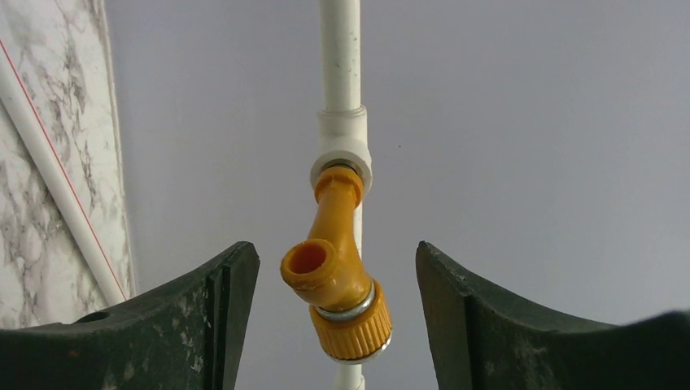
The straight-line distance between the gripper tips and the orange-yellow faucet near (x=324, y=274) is 1 inch.
